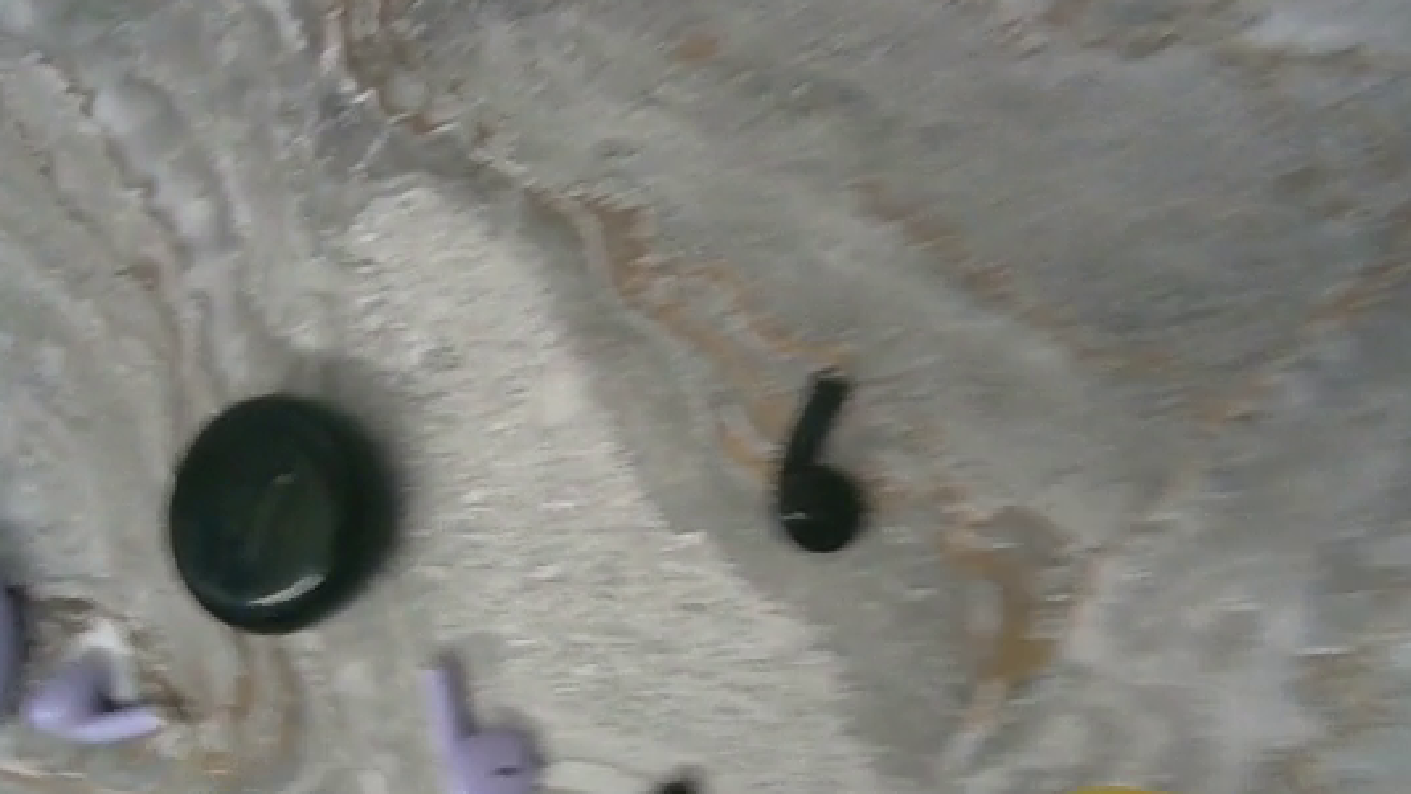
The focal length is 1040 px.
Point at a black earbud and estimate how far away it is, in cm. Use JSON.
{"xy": [821, 504], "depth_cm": 18.1}
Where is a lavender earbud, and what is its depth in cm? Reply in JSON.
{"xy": [491, 763], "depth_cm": 19.7}
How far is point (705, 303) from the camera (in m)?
0.200
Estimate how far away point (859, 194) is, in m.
0.192
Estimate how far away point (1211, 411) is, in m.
0.170
